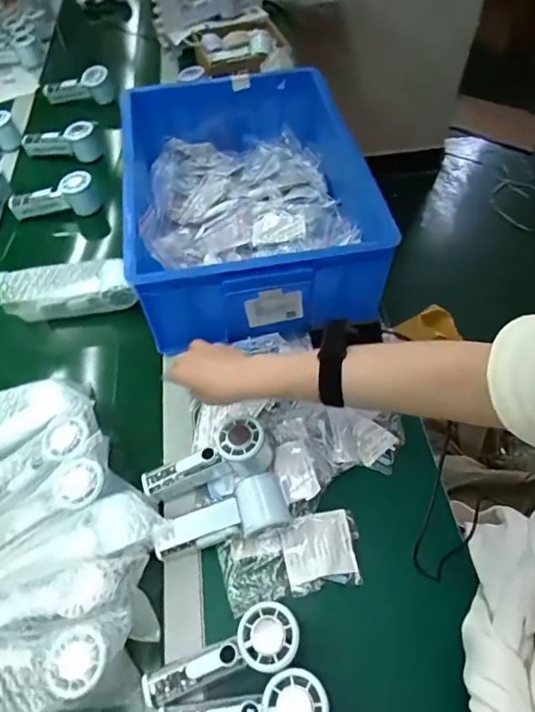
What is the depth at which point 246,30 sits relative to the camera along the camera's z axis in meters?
1.13

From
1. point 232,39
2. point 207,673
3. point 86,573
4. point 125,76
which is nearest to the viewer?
point 207,673

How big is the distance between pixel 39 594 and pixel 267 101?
0.83 meters

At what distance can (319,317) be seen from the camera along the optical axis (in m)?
0.72

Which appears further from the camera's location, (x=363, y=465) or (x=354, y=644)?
(x=363, y=465)

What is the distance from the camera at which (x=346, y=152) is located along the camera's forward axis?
31.81 inches

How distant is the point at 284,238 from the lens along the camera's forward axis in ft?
2.39

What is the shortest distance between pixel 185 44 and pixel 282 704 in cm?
128.1

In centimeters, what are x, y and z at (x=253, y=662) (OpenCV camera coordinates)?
(-1.3, 28.4, 45.4)

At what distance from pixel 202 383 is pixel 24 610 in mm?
282

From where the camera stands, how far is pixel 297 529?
565 millimetres

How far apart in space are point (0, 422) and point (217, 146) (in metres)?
0.63

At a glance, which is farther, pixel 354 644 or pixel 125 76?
pixel 125 76

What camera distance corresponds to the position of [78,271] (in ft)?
2.42

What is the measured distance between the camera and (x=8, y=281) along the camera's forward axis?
0.71 metres

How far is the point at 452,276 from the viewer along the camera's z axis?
163.4 centimetres

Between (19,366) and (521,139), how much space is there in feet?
7.25

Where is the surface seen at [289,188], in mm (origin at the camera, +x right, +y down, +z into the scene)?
(37, -275, 806)

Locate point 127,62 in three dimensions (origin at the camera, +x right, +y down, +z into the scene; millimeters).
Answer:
(-405, -850, 1420)

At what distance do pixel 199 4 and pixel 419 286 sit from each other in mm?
1015

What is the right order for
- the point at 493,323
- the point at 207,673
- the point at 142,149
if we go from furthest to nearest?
1. the point at 493,323
2. the point at 142,149
3. the point at 207,673

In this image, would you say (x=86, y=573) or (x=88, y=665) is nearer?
(x=88, y=665)

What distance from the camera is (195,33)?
1.13 meters
